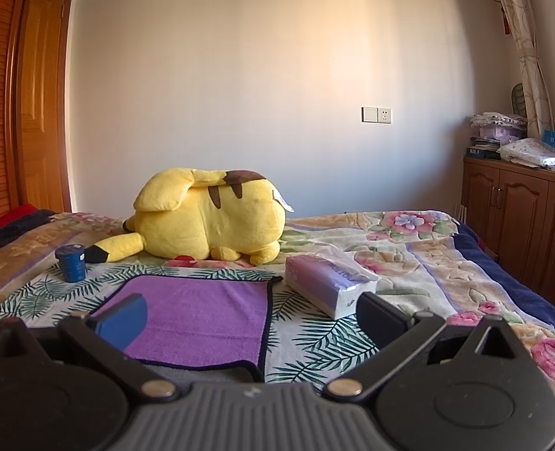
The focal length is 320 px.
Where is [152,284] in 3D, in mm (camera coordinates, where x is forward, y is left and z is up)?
(549, 231, -110)

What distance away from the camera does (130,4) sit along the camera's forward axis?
1423 mm

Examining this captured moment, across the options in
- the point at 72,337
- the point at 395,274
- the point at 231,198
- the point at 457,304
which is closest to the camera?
the point at 72,337

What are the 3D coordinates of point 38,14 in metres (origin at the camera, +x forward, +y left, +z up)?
(1.116, 1.351, 1.229)

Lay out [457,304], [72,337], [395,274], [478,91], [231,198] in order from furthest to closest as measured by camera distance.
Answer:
1. [478,91]
2. [231,198]
3. [395,274]
4. [457,304]
5. [72,337]

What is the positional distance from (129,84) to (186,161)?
1.941 feet

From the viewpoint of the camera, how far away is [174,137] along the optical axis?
5.433 feet

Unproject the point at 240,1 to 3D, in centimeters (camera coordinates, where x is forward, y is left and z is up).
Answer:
(143.3, 18.2, 124.3)

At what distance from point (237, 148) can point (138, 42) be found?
0.891 meters

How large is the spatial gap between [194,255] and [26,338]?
671 millimetres

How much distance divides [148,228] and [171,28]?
140.5 centimetres

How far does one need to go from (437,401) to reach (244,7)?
1.871 metres

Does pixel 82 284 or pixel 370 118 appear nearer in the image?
pixel 82 284

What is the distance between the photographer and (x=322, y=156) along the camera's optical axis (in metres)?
1.658

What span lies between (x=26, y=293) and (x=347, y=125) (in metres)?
1.581

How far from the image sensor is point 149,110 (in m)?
1.612

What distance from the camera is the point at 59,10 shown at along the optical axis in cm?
128.5

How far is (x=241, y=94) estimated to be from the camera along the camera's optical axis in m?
1.583

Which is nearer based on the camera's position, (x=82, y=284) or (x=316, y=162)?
(x=82, y=284)

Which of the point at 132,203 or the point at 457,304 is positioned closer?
the point at 457,304

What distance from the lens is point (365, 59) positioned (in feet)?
4.937

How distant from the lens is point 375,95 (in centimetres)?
155.5

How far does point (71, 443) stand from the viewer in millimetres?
34
